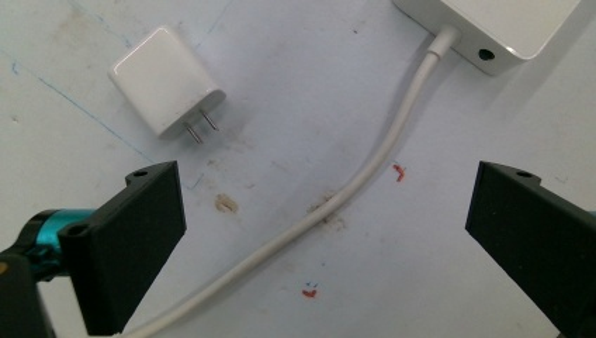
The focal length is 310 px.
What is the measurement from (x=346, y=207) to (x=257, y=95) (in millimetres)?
92

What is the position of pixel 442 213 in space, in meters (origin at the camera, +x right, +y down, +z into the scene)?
(0.092, 0.028, 0.194)

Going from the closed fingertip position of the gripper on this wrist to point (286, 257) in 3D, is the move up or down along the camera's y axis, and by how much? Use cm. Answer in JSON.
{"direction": "down", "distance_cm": 4.9}

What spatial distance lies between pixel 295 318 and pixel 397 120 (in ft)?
0.466

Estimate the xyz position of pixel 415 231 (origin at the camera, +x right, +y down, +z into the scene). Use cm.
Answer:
(7.5, 4.0, 19.5)

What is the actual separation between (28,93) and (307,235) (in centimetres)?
20.7

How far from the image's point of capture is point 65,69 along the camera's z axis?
20.1cm

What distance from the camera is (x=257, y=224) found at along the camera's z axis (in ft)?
0.651

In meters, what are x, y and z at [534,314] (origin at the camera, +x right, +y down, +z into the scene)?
(0.152, 0.093, 0.194)

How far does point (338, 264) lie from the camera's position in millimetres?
197

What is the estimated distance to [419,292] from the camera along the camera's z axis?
196mm

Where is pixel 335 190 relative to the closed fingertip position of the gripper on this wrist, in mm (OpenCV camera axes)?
(14, 6, 83)

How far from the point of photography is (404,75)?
193 millimetres

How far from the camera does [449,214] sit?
19.4 centimetres

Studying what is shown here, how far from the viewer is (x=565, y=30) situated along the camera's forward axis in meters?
0.189

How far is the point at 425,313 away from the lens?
196 millimetres

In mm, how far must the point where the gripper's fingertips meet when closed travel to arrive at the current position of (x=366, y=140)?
92

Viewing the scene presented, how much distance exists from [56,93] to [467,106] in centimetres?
26.8

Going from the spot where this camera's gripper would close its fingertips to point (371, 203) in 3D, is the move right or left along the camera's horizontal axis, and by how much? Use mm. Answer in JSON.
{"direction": "right", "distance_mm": 38}

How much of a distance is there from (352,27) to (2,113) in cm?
23.8

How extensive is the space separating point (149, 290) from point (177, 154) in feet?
0.304

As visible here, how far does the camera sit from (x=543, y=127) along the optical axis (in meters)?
0.191
